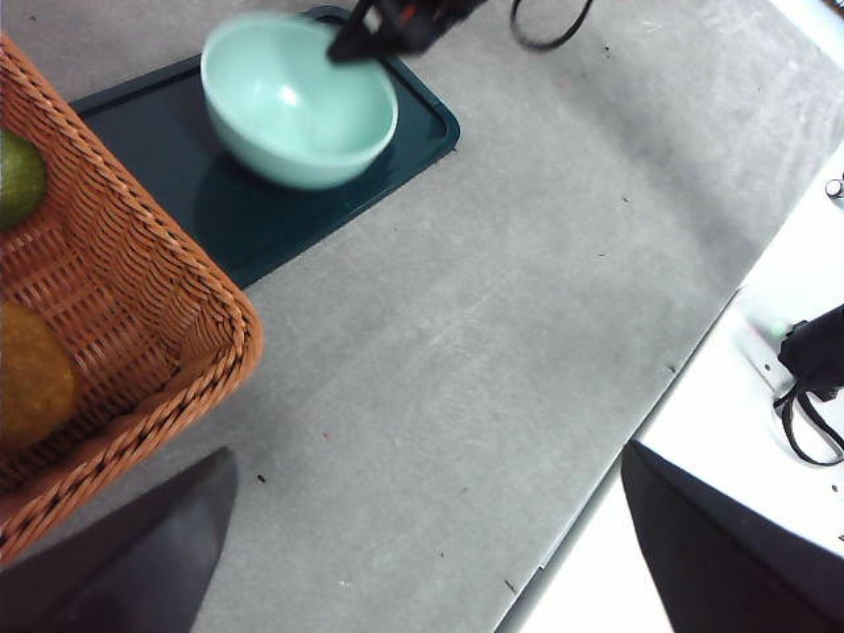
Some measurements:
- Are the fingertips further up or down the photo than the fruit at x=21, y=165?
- The fingertips are further down in the photo.
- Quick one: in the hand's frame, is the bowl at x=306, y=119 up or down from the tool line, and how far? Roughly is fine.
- The gripper should go 5 cm up.
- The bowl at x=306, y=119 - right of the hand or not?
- No
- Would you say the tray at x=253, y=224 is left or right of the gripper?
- I'd say left.
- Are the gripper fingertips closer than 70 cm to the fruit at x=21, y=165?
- Yes
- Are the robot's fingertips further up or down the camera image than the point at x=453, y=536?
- The robot's fingertips are further up in the camera image.
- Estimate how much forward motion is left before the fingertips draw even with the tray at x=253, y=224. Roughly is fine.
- The tray at x=253, y=224: 29 cm.
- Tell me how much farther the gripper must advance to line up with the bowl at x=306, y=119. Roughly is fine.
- Approx. 36 cm.
